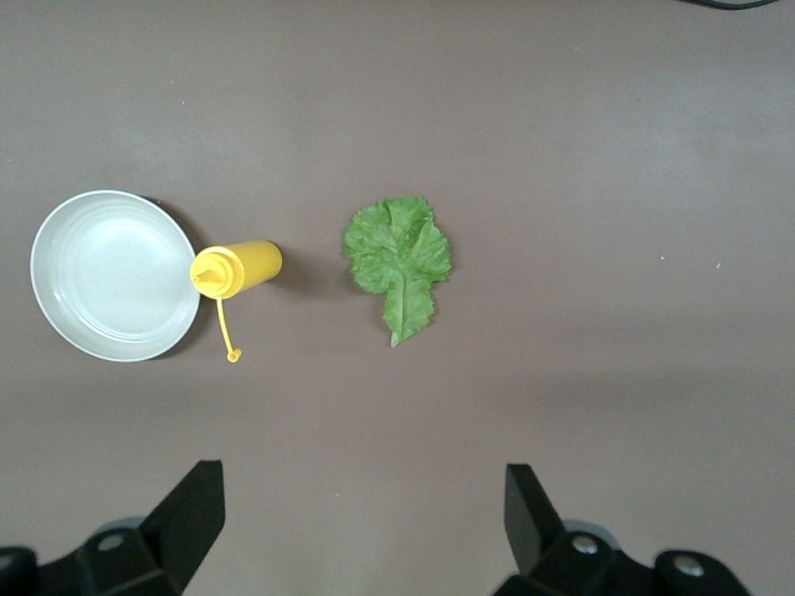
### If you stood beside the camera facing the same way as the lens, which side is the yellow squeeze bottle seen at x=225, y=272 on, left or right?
left

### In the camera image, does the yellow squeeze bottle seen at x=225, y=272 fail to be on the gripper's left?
no

